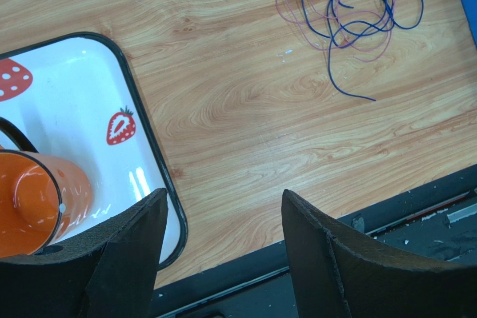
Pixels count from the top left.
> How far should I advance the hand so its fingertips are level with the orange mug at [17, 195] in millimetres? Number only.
77
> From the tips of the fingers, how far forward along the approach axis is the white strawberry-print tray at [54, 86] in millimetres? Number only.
177
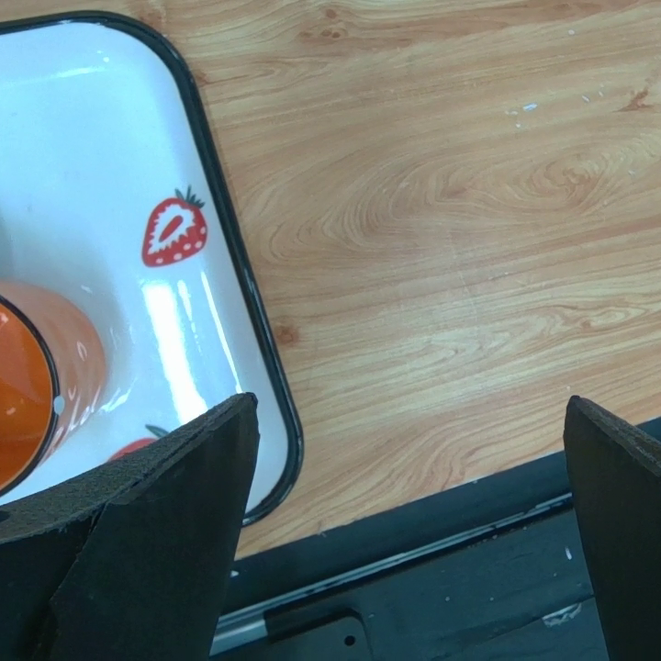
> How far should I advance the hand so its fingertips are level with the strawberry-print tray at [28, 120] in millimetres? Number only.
182
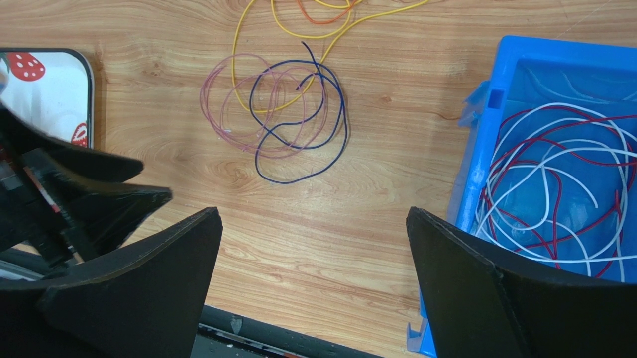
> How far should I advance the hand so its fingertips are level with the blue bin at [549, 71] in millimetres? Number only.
88
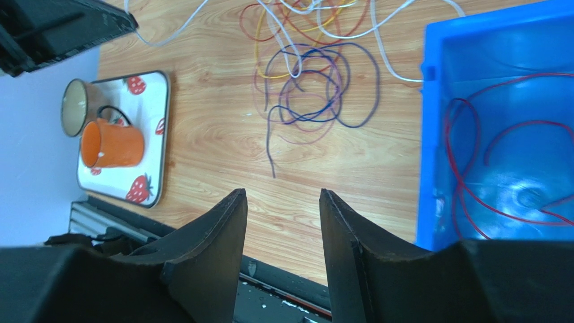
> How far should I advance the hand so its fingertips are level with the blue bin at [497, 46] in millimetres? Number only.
112
